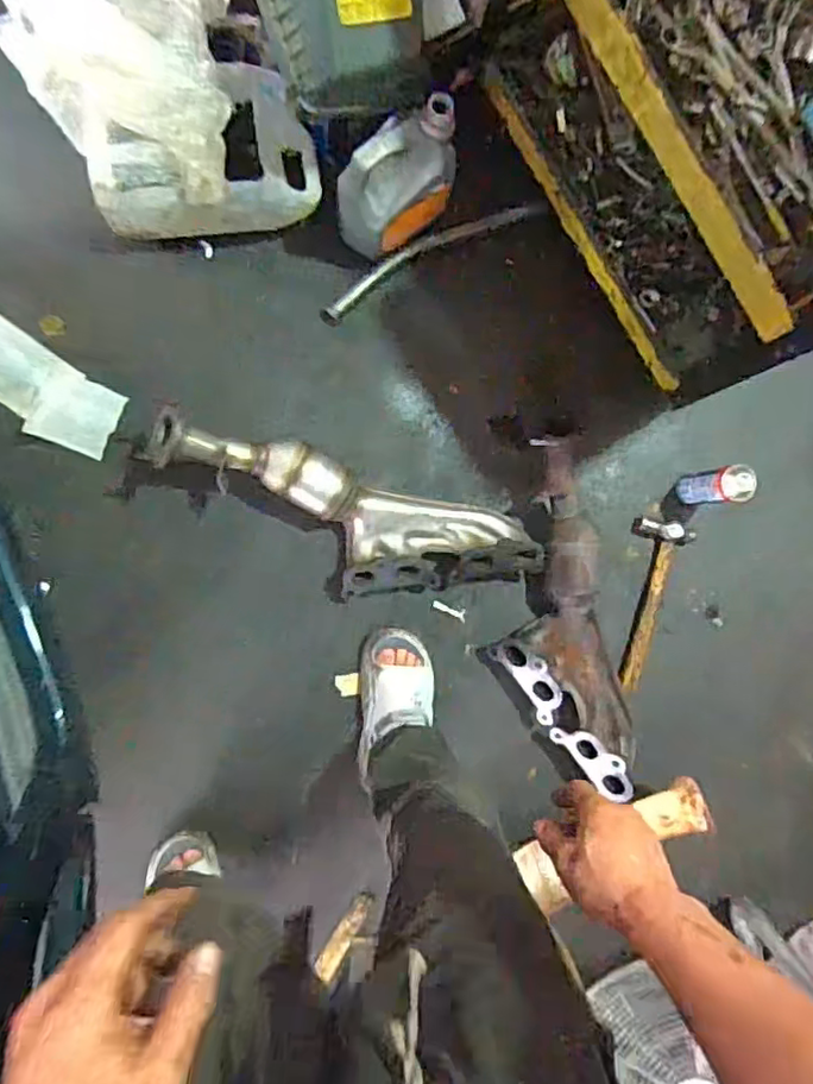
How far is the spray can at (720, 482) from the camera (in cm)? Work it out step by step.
Opposite edges: (673, 487), (757, 482)
Physical size ≈ 15.2 cm
Size in the image = √((757 - 673)² + (487 - 482)²) = 84 px
Focal length ≈ 720 px
Depth = focal length × physical size / size in the image = 720 × 15.2 / 84 = 130.3 cm
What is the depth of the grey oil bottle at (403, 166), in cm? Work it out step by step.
Opposite edges: (340, 233), (455, 124)
Physical size ≈ 26.0 cm
Size in the image = √((455 - 340)² + (233 - 124)²) = 158 px
Depth = focal length × physical size / size in the image = 720 × 26.0 / 158 = 118.5 cm
